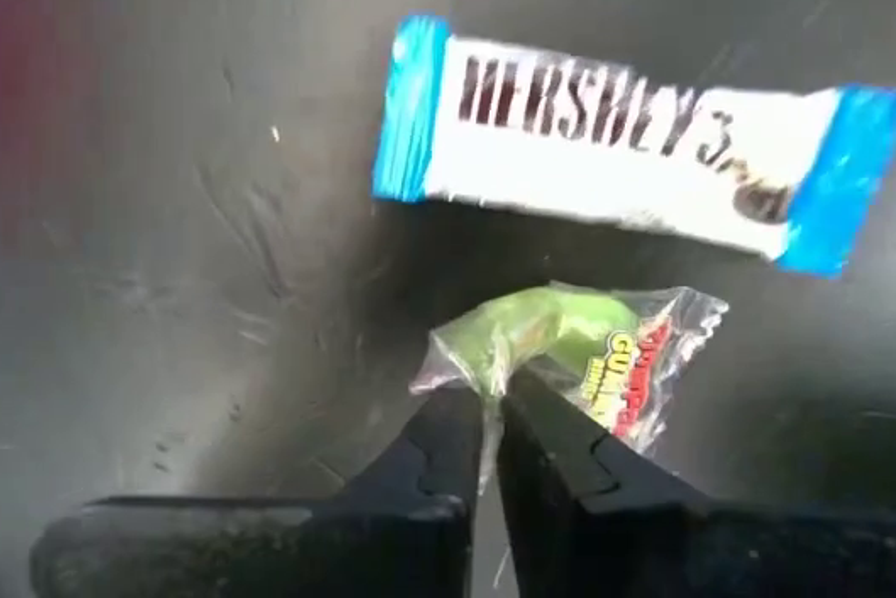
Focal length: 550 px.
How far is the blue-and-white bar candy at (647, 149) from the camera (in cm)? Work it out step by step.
Actual size ~ 9.5 cm
Opposite edges: (383, 108), (880, 186)
Size in pixels = sqrt((880 - 383)**2 + (186 - 108)**2) = 503 px
Distance = focal length * actual size / size in pixels = 550 * 9.5 / 503 = 10.4 cm
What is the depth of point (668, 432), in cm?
12.8
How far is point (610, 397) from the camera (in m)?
0.116
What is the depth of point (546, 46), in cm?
10.8
